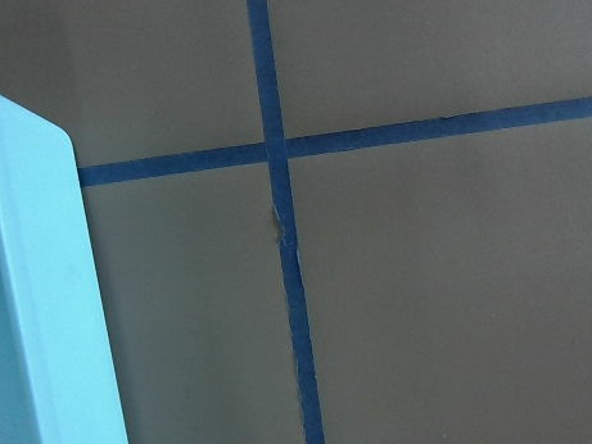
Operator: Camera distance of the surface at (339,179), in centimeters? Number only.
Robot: 31
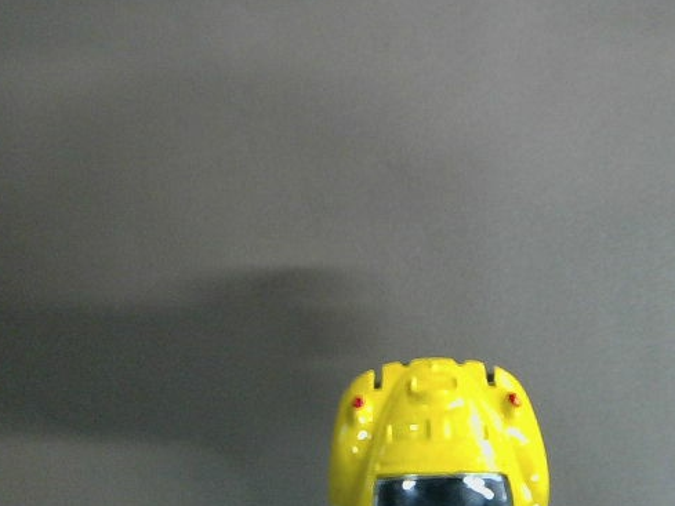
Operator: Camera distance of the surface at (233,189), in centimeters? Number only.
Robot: 21
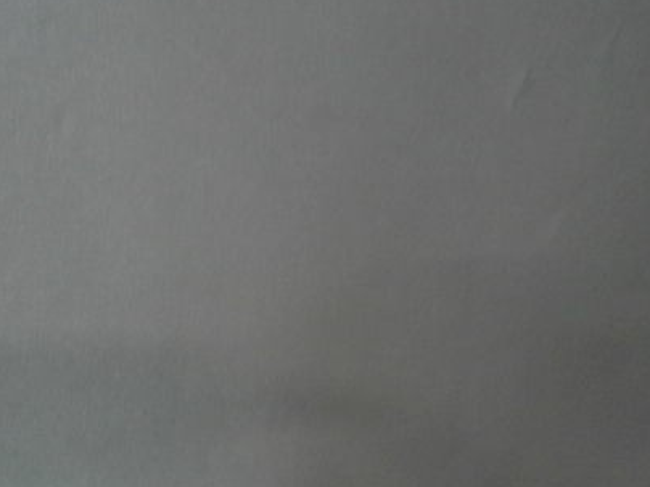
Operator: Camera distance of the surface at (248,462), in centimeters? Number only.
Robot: 18
